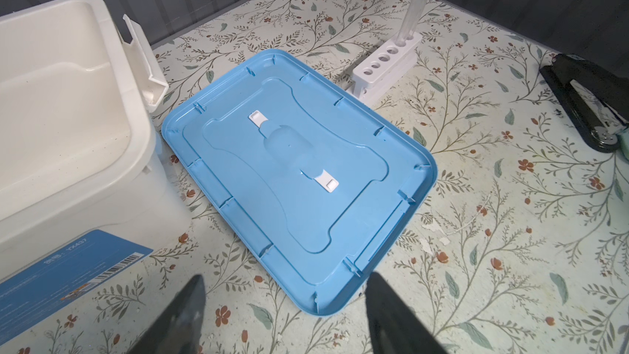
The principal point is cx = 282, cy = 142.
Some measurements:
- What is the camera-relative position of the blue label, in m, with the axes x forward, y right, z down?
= (0.202, -0.211, 0.117)
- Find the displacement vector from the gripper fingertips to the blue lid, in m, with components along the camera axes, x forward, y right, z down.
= (0.231, 0.044, -0.007)
